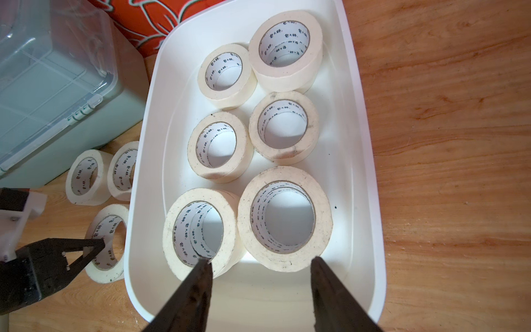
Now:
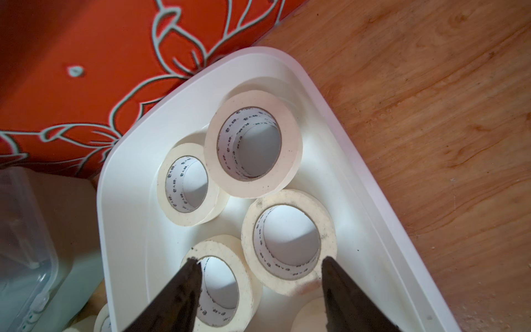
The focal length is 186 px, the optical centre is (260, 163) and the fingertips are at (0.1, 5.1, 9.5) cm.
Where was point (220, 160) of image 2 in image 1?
[259, 51]
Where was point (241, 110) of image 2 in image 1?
[287, 22]
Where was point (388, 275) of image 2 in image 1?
[344, 175]
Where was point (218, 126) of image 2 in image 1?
[266, 28]
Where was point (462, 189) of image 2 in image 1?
[417, 134]
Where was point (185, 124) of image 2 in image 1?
[237, 30]
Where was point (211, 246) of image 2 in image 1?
[227, 116]
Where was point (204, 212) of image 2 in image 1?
[230, 93]
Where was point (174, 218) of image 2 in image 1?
[205, 91]
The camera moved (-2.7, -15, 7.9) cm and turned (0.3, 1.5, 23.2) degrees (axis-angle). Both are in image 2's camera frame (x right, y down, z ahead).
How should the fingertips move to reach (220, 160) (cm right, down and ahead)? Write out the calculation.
In image 1: (259, 51)
Lens distortion: small, but non-square pixels can throw off triangulation
Depth ≈ 22.5 cm
Right of the camera = (x - centre x) · depth / focal length = (220 - 260) · 22.5 / 186 = -4.8 cm
Down from the camera = (y - centre y) · depth / focal length = (160 - 163) · 22.5 / 186 = -0.4 cm
Offset = (right, down, depth) - fingertips = (-4.8, -0.4, 22.5) - (0.1, 5.1, 9.5) = (-4.9, -5.5, 13.0) cm
Between the fingers? no
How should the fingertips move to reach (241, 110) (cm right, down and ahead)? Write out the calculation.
In image 1: (287, 22)
Lens distortion: small, but non-square pixels can throw off triangulation
Depth ≈ 22.1 cm
Right of the camera ≈ -2.3 cm
Down from the camera ≈ -5.8 cm
Offset = (right, down, depth) - fingertips = (-2.3, -5.8, 22.1) - (0.1, 5.1, 9.5) = (-2.4, -10.9, 12.6) cm
Between the fingers? no
